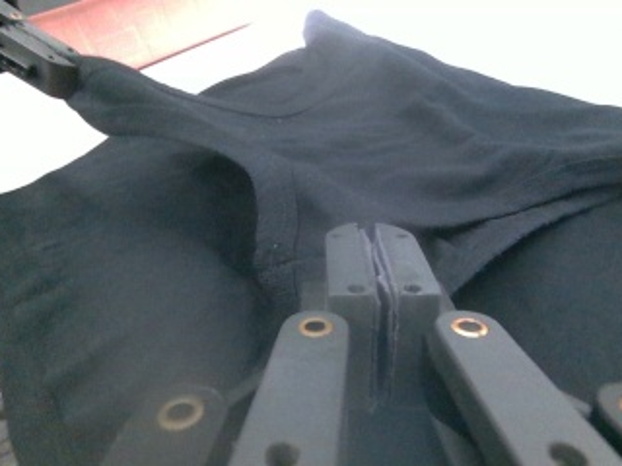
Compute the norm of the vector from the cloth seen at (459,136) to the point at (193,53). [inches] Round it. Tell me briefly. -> That's roughly 13 in.
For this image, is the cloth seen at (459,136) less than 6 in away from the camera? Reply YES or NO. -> NO
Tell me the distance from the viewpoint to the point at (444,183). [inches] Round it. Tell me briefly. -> It's 9 in away.
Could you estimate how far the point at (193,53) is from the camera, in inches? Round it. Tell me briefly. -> 18 in, roughly.
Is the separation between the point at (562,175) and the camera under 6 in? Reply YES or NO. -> NO
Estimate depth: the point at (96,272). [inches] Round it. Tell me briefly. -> The depth is 10 in.
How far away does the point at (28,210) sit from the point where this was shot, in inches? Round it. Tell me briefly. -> Looks like 12 in.
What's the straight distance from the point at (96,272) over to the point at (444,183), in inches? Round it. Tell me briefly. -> I get 8 in.
